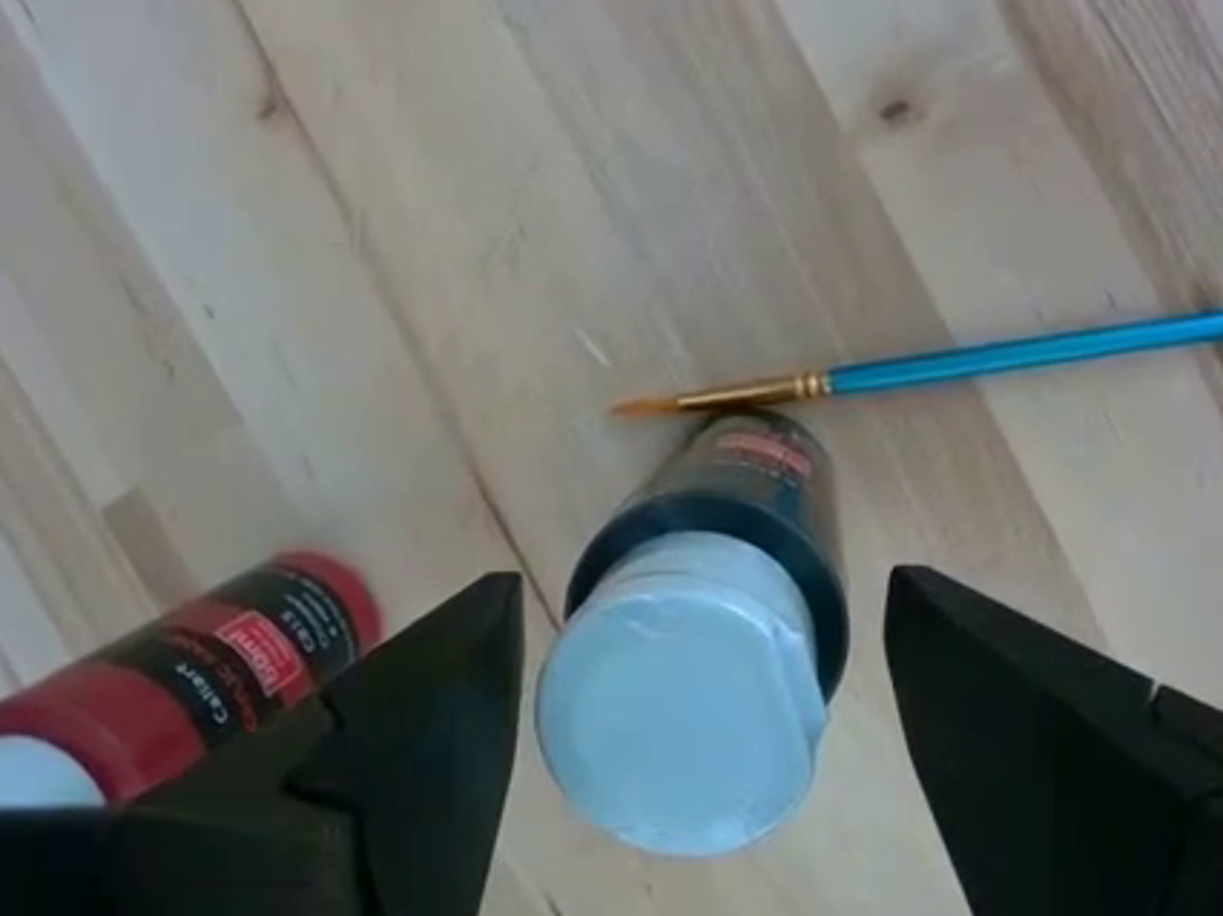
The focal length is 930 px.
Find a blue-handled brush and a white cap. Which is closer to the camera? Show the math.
Blue-handled brush: pixel (1115, 340), depth ~ 16.2 cm
White cap: pixel (681, 702), depth ~ 8.4 cm
Comparison: 8.4 < 16.2
Closer to the camera: white cap
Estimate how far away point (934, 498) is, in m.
0.174
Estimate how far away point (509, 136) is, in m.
0.176
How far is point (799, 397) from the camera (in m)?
0.174
